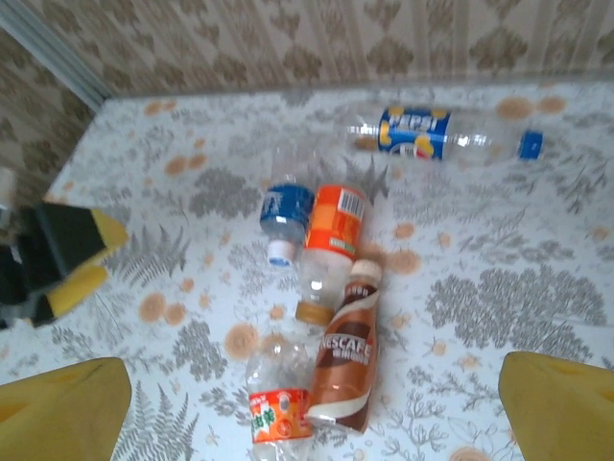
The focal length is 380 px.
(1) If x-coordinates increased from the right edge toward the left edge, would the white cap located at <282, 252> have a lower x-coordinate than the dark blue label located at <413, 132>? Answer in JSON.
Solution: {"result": "no"}
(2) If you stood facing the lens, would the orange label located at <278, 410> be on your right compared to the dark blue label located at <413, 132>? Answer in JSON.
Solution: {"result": "yes"}
